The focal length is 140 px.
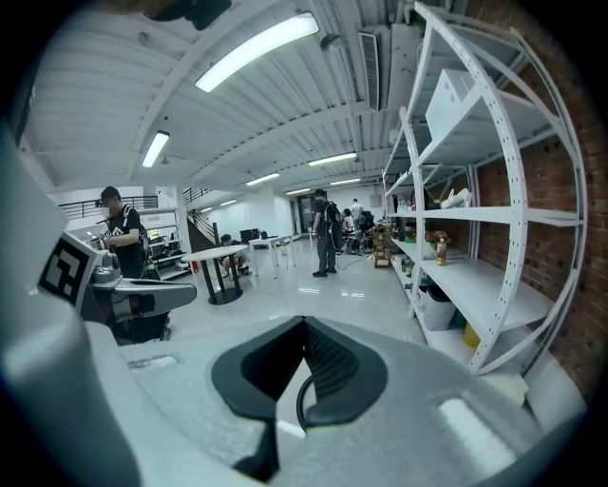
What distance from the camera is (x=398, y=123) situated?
2130mm

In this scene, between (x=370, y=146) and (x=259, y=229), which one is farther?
(x=259, y=229)

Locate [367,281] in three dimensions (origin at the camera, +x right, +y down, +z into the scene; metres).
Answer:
(0.968, 0.563, 2.118)

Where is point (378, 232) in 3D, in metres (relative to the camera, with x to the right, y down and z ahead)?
(1.466, -0.253, 2.694)

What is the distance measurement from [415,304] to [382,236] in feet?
6.175

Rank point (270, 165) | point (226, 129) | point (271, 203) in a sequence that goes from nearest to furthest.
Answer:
point (226, 129), point (270, 165), point (271, 203)

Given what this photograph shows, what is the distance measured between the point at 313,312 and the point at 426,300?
3.628 ft

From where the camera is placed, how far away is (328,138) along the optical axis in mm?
2863

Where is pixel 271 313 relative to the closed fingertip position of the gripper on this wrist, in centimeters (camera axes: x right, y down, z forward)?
(-39.4, 74.6, 146.2)

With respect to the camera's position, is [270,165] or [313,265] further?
[270,165]

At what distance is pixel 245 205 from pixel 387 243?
4.618m

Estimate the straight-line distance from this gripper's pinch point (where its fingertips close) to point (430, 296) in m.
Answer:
1.110

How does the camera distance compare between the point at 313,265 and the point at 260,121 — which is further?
the point at 313,265

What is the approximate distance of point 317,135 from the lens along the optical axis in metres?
2.722

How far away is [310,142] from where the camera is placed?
2.976 meters

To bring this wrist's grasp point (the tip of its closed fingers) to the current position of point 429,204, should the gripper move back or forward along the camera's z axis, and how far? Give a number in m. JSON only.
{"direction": "forward", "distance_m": 0.977}

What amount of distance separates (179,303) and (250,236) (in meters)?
5.115

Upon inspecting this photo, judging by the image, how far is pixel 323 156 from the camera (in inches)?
149.85

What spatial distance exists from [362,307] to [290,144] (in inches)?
139.84

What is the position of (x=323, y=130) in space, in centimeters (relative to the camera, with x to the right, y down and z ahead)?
(38.1, -241.7, 255.7)

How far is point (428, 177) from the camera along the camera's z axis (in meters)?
0.914

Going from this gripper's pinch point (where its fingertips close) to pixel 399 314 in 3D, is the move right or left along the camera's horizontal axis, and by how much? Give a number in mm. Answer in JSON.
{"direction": "right", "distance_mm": 971}

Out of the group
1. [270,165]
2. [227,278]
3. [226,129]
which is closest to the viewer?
[226,129]

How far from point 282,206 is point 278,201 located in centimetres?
24.0

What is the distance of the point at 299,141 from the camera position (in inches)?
113.91

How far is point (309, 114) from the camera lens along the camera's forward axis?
78.14 inches

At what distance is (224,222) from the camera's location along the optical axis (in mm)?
4947
